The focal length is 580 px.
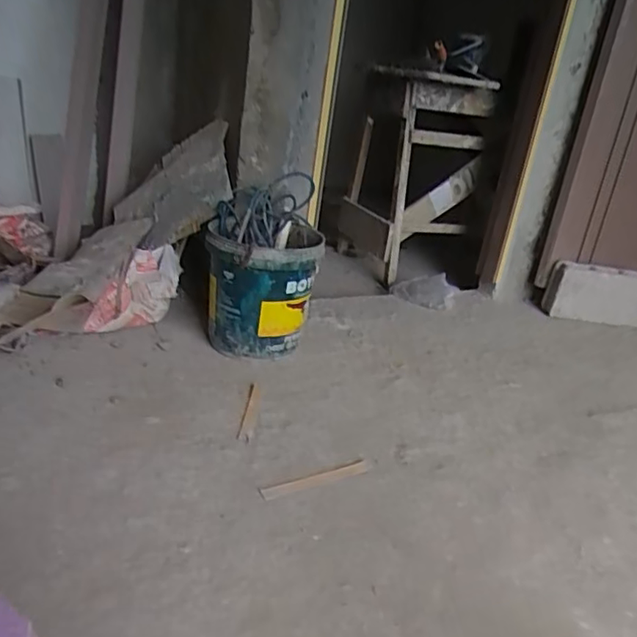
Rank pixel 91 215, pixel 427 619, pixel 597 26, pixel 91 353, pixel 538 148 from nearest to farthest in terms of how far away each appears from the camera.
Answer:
pixel 427 619 < pixel 91 353 < pixel 597 26 < pixel 538 148 < pixel 91 215

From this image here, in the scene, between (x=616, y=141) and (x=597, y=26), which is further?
(x=616, y=141)

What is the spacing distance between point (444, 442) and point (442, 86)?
1.61 m

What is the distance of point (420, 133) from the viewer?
2.52m

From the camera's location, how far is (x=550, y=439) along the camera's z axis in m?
1.40

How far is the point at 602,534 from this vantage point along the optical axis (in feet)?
3.51

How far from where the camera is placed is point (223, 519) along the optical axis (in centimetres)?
96.9

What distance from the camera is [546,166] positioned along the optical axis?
235.5 centimetres

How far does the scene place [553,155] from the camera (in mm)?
2349

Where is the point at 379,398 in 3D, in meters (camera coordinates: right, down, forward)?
(0.149, 0.196, 1.419)

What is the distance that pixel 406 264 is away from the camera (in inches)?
112.79

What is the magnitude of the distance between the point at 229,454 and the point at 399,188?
5.989ft

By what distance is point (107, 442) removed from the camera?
120.0 centimetres

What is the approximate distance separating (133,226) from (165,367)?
1.981 feet

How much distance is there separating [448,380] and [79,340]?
1048 mm

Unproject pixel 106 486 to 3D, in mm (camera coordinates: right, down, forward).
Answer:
(-396, 314, 1087)

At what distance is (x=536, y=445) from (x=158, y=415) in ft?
2.83

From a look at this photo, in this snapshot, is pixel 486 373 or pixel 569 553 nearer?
pixel 569 553

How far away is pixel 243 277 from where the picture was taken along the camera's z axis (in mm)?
1506

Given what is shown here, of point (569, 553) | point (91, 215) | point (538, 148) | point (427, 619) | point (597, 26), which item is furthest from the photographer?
point (91, 215)

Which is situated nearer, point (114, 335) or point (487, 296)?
point (114, 335)

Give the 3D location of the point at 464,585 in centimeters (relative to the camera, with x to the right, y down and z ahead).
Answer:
(23.6, 43.1, 93.9)

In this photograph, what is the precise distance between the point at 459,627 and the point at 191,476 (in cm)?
54.9
